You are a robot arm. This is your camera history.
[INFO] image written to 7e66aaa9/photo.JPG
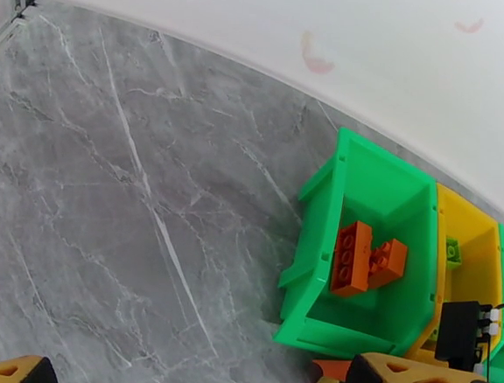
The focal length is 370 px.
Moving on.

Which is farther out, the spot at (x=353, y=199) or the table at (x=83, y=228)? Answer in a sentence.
From the camera's viewpoint, the farther of the spot at (x=353, y=199) and the table at (x=83, y=228) is the spot at (x=353, y=199).
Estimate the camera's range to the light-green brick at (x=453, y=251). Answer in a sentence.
The distance from the camera to the light-green brick at (x=453, y=251) is 15.0 in.
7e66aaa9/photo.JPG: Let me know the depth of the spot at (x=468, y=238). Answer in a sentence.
By my estimate, the spot at (x=468, y=238) is 15.0 in from the camera.
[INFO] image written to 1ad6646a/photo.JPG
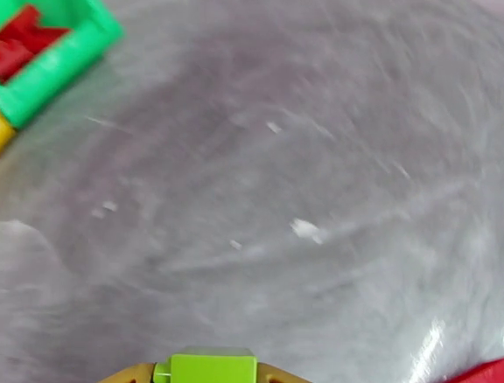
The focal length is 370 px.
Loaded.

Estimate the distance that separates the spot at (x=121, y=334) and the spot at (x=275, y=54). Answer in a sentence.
The segment joining the spot at (x=121, y=334) and the spot at (x=275, y=54) has a length of 9.4 in.
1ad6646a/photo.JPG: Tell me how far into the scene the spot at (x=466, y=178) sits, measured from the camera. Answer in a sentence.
The spot at (x=466, y=178) lies at roughly 9.2 in from the camera.
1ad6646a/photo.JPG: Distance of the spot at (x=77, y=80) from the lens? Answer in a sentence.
The camera is separated from the spot at (x=77, y=80) by 10.8 in.
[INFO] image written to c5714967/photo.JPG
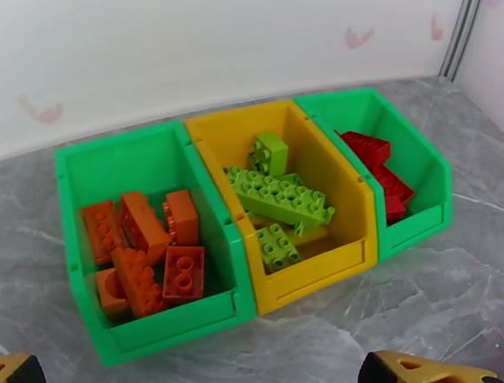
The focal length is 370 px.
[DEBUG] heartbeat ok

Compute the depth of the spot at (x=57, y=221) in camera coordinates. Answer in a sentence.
The depth of the spot at (x=57, y=221) is 13.0 in.
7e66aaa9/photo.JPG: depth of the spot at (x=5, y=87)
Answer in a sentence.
The range from the camera to the spot at (x=5, y=87) is 11.9 in.
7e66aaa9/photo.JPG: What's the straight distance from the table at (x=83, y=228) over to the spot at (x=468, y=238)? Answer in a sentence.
The table at (x=83, y=228) and the spot at (x=468, y=238) are 16.5 in apart.
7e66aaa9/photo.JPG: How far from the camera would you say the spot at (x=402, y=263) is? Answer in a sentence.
The spot at (x=402, y=263) sits 12.3 in from the camera.
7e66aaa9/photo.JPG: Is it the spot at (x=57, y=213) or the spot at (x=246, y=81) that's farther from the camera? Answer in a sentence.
Ranking the spot at (x=57, y=213) and the spot at (x=246, y=81) by depth, the farther comes out as the spot at (x=246, y=81).
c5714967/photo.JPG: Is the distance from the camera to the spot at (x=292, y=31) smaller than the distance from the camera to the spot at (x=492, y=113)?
Yes.
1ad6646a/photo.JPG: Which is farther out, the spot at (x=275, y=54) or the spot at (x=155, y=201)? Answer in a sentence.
Ranking the spot at (x=275, y=54) and the spot at (x=155, y=201) by depth, the farther comes out as the spot at (x=275, y=54).
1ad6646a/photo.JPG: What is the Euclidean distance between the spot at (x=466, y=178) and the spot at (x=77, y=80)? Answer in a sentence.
The distance separating the spot at (x=466, y=178) and the spot at (x=77, y=80) is roughly 12.6 in.
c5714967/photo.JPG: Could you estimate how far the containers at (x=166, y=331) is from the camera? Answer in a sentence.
The estimated depth of the containers at (x=166, y=331) from the camera is 9.5 in.
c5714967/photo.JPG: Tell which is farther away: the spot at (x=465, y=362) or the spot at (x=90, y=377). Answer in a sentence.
Of the pair the spot at (x=465, y=362) and the spot at (x=90, y=377), the one farther out is the spot at (x=465, y=362).
